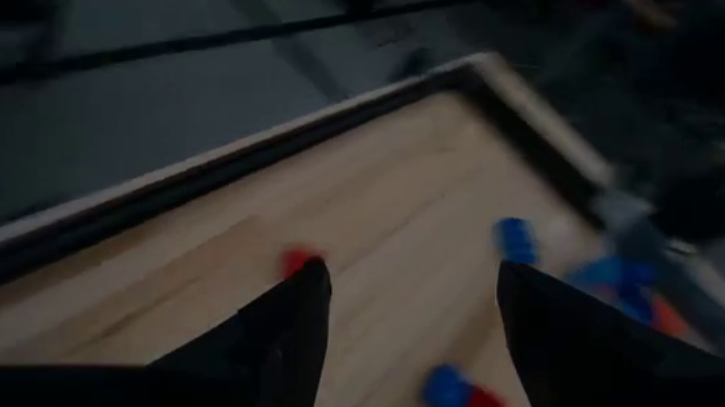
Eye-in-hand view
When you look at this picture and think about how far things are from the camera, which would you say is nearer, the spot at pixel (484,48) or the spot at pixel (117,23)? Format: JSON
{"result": "spot at pixel (117,23)"}
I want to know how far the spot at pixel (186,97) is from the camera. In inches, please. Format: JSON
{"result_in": 62}
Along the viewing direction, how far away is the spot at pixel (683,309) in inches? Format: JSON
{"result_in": 23}
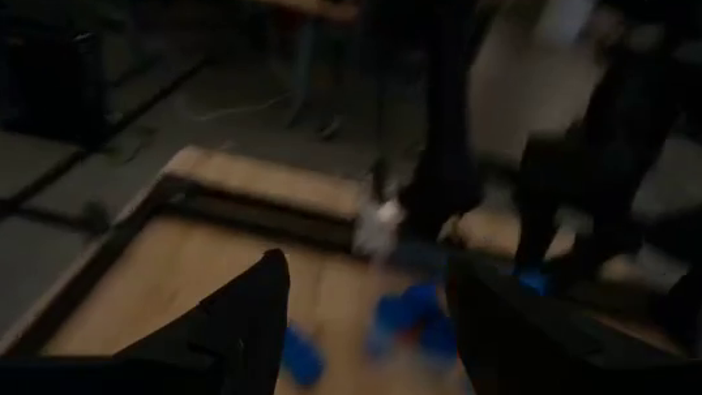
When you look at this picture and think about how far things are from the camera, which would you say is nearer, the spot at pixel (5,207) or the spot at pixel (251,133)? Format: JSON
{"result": "spot at pixel (5,207)"}
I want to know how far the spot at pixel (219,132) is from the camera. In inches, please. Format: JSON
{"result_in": 99}
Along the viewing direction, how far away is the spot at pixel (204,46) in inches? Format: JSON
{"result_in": 136}
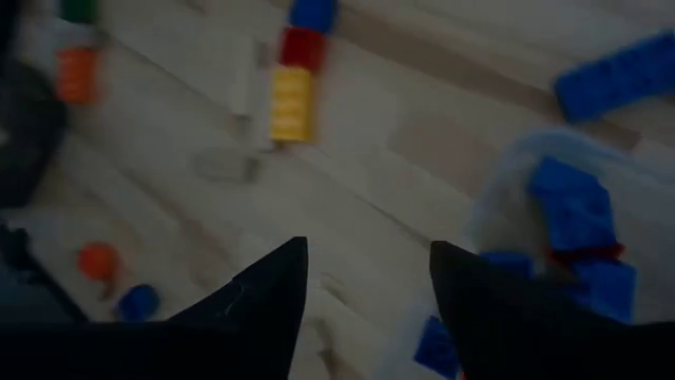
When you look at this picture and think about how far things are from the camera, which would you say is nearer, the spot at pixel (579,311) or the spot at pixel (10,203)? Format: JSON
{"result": "spot at pixel (579,311)"}
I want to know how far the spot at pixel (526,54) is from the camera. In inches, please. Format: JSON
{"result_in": 10}
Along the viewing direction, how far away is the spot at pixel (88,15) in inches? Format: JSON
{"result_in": 17}
